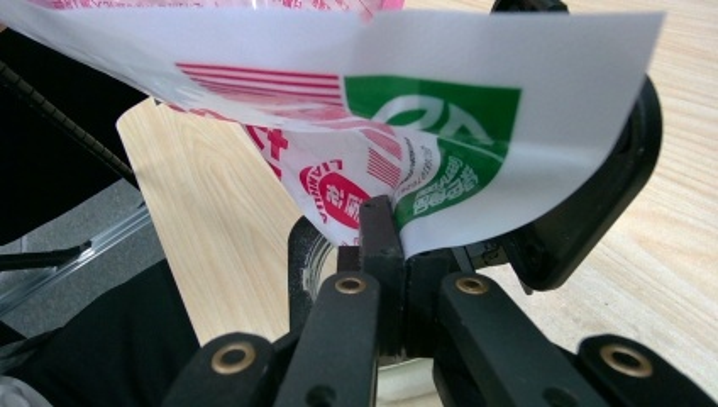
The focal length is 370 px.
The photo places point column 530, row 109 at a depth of 59 millimeters.
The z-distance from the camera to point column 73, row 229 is 1323 millimeters.
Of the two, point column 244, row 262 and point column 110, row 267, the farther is point column 110, row 267.
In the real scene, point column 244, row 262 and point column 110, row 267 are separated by 1159 millimeters, point to point.
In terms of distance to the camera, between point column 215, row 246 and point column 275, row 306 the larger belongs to point column 215, row 246.
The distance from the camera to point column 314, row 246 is 161 millimeters.
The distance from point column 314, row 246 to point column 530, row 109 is 118 millimeters.
